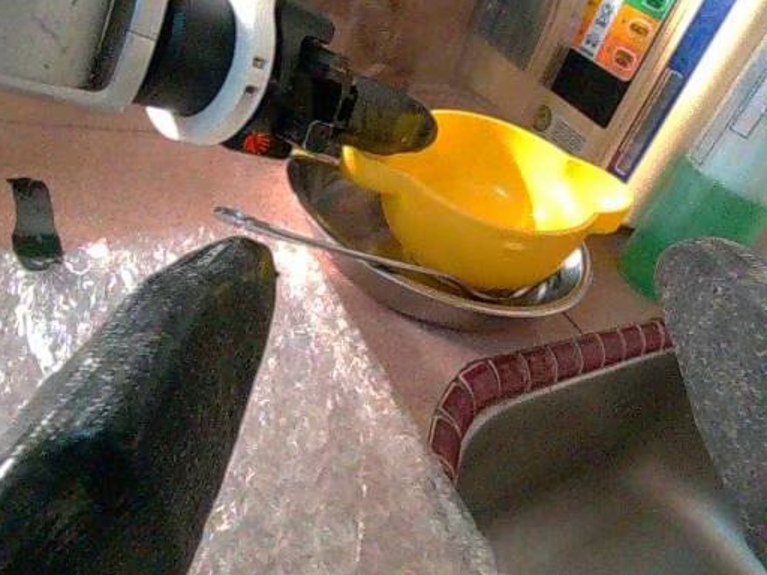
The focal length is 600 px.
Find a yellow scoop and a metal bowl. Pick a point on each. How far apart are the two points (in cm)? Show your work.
Yellow scoop: at (523, 201), depth ≈ 32.6 cm
Metal bowl: at (346, 216), depth ≈ 31.5 cm
Difference across the image ≈ 9.5 cm
Depth difference = 32.6 - 31.5 = 1.1 cm
Distance = √(difference across the image² + depth difference²) = √(9.5² + 1.1²) = 9.6 cm
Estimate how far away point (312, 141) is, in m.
0.223
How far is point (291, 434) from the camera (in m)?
0.174
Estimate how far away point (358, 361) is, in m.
0.208
